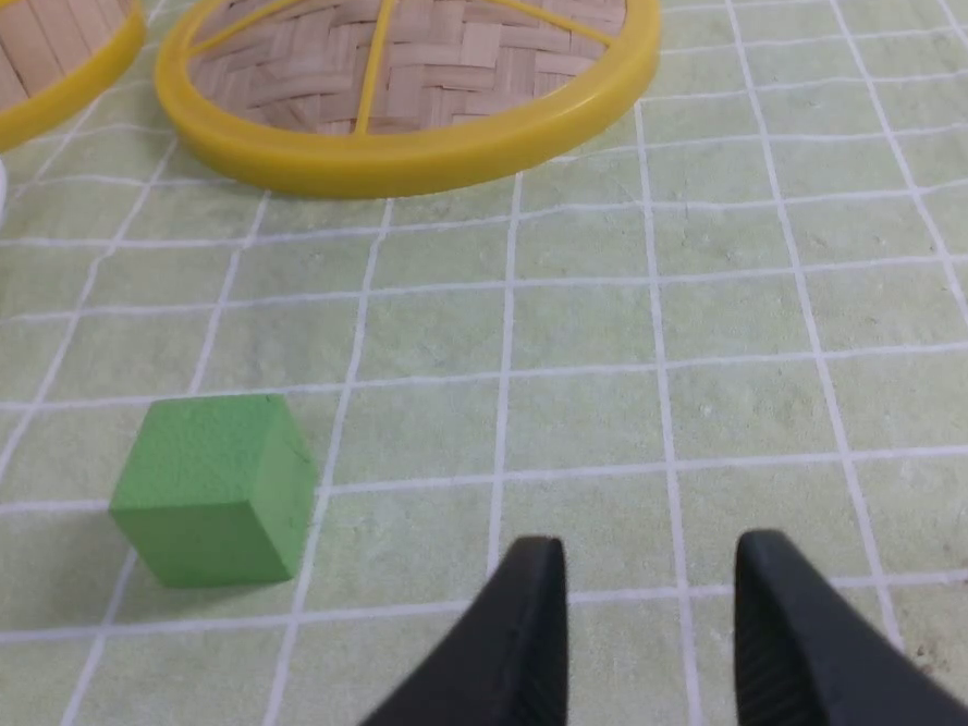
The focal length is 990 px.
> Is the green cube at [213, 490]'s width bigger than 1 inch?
Yep
